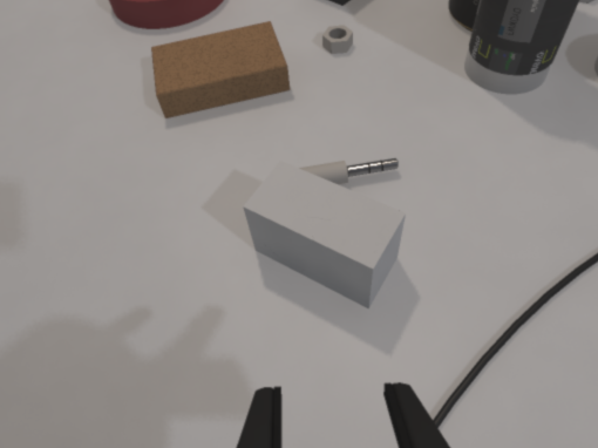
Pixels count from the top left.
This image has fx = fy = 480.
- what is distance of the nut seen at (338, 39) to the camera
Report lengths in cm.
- Somewhere near 33.5cm.
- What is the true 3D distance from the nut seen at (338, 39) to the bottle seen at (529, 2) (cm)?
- The distance is about 12.5cm.
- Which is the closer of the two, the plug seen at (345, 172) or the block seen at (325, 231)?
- That would be the block.
